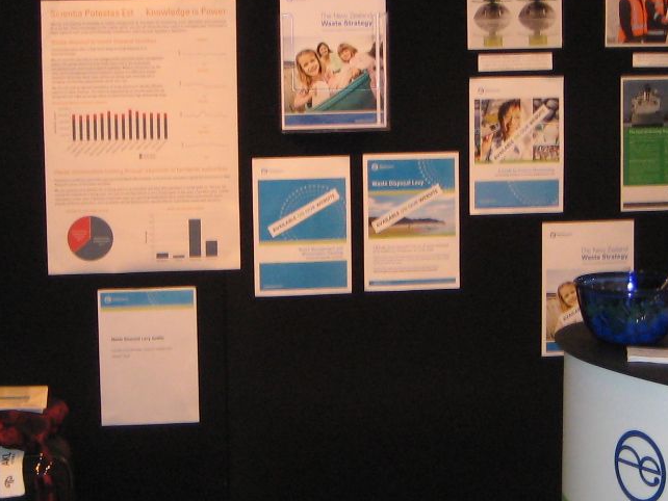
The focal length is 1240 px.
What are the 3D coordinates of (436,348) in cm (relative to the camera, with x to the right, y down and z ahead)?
(28, 27, 345)

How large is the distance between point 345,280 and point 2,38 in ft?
3.66

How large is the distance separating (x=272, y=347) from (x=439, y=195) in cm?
62

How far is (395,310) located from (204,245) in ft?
1.82

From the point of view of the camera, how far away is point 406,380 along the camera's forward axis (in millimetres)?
3454

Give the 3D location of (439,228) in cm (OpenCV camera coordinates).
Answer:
(29, -6, 341)

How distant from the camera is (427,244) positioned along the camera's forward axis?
341 centimetres

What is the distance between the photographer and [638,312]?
6.70ft

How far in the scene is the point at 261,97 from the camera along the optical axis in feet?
10.9

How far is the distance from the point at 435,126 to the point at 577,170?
1.38ft

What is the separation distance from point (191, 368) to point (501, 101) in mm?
1113

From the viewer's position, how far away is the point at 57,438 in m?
3.23

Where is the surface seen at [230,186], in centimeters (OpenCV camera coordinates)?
(-28, -17, 334)

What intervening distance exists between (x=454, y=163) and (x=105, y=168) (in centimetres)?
94

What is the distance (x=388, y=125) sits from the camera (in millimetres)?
3356

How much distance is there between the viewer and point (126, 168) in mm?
3302

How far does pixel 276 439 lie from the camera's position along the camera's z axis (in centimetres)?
344

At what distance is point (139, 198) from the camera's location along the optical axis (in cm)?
331
